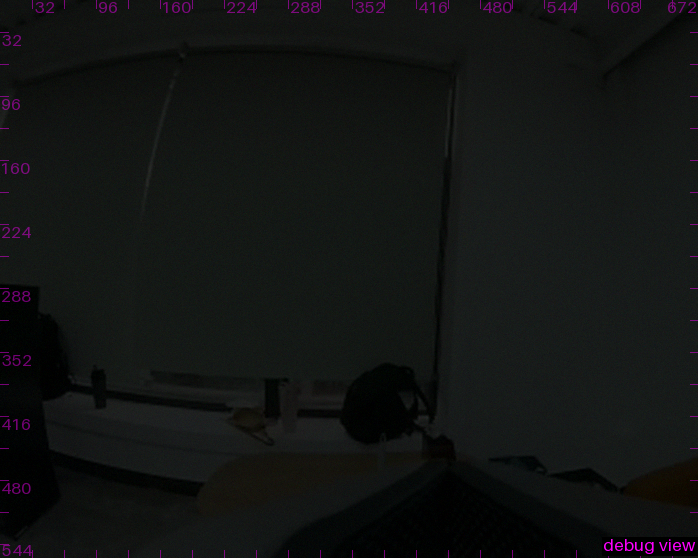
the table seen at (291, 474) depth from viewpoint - 1.03 m
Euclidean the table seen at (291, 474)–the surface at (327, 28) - 2.26 m
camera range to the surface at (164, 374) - 1.90 m
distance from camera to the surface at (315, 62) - 1.84 m
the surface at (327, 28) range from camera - 1.72 m
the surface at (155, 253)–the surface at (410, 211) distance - 1.44 m
